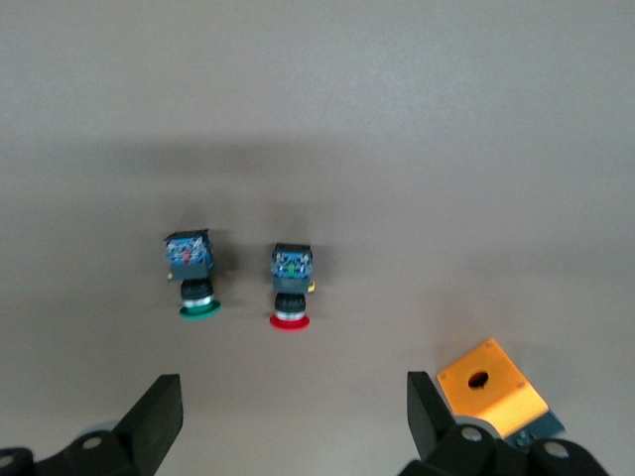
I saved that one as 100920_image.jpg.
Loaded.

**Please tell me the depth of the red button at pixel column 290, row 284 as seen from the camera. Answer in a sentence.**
Looking through the camera, the red button at pixel column 290, row 284 is about 34.4 centimeters away.

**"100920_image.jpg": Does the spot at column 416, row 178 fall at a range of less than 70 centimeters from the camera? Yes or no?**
yes

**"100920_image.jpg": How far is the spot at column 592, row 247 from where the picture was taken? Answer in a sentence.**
Judging by eye, the spot at column 592, row 247 is 36.8 centimeters from the camera.

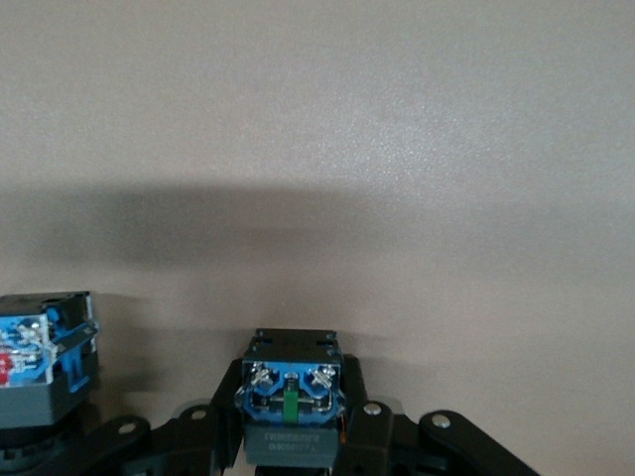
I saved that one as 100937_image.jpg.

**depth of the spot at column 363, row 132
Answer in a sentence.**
The distance from the camera to the spot at column 363, row 132 is 14.3 centimeters.

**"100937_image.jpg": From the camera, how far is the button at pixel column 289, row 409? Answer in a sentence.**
From where the picture was taken, the button at pixel column 289, row 409 is about 12.8 centimeters away.

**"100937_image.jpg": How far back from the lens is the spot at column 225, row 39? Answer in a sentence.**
Along the camera's viewing axis, the spot at column 225, row 39 is 13.6 centimeters out.

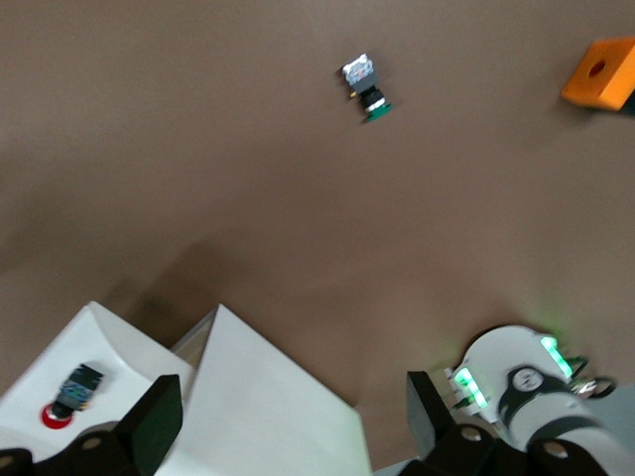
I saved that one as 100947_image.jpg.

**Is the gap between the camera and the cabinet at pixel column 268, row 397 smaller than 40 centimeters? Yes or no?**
no

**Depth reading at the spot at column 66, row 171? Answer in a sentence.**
The distance from the camera to the spot at column 66, row 171 is 53.3 centimeters.

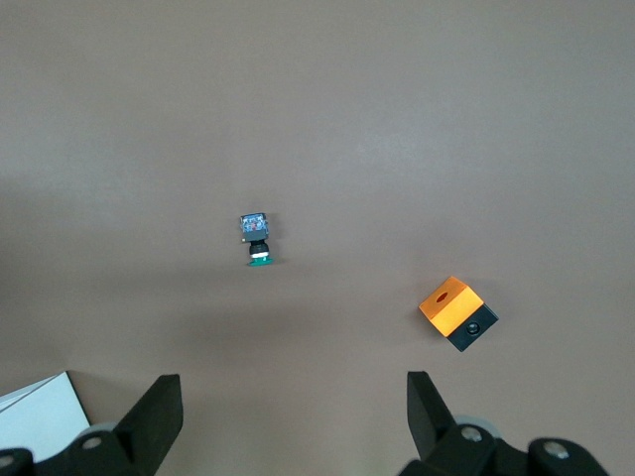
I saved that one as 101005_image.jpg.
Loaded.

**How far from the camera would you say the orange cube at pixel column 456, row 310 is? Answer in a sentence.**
Along the camera's viewing axis, the orange cube at pixel column 456, row 310 is 52.9 centimeters out.

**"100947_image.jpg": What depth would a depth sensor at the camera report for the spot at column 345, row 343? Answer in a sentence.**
The z-distance from the camera to the spot at column 345, row 343 is 68.4 centimeters.

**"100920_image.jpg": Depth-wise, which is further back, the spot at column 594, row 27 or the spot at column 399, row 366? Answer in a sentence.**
Checking the spot at column 594, row 27 against the spot at column 399, row 366, the farther from the camera turns out to be the spot at column 399, row 366.

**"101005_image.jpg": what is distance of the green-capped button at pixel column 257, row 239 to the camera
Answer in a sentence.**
Looking through the camera, the green-capped button at pixel column 257, row 239 is about 57.5 centimeters away.

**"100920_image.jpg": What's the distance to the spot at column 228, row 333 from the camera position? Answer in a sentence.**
The distance between the lens and the spot at column 228, row 333 is 39.0 centimeters.

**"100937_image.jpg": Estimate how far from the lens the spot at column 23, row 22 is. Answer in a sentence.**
The estimated depth of the spot at column 23, row 22 from the camera is 13.2 centimeters.

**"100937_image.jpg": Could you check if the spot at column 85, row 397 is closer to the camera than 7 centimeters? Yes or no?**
no

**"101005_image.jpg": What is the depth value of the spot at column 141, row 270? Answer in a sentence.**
The spot at column 141, row 270 sits 61.3 centimeters from the camera.

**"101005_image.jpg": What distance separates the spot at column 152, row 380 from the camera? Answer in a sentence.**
The spot at column 152, row 380 lies at roughly 63.4 centimeters from the camera.

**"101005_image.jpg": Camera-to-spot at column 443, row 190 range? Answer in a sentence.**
Judging by eye, the spot at column 443, row 190 is 58.5 centimeters from the camera.

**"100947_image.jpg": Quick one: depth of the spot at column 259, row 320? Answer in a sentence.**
The spot at column 259, row 320 lies at roughly 65.3 centimeters from the camera.

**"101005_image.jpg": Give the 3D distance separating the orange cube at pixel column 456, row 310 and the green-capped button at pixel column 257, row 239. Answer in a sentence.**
The actual distance between the orange cube at pixel column 456, row 310 and the green-capped button at pixel column 257, row 239 is close to 30.3 centimeters.

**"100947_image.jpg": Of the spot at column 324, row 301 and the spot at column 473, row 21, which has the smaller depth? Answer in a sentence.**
The spot at column 324, row 301 and the spot at column 473, row 21 differ in depth, and the closer of them is the spot at column 473, row 21.

